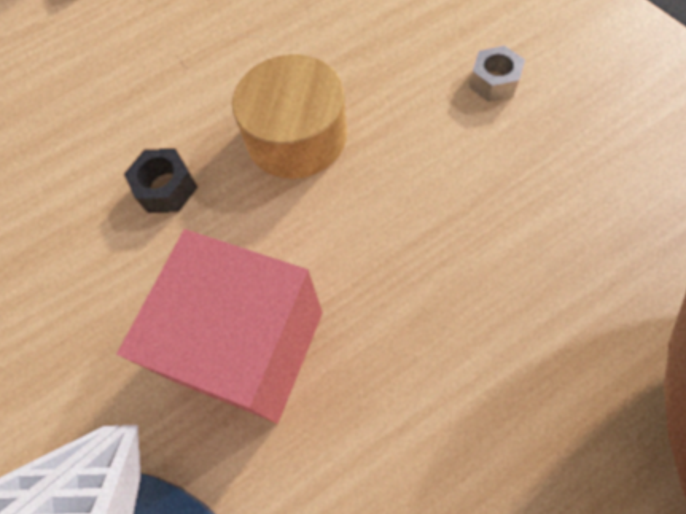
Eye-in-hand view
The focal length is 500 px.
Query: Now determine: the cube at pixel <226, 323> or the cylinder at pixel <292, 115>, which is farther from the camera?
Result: the cylinder
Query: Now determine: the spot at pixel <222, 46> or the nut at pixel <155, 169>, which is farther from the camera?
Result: the spot at pixel <222, 46>
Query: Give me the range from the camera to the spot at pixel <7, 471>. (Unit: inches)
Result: approx. 5.5 inches
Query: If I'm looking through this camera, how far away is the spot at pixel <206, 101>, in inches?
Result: approx. 7.4 inches
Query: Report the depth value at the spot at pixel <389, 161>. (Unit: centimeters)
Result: approx. 17.3 centimeters
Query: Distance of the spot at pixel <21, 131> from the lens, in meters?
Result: approx. 0.189 meters
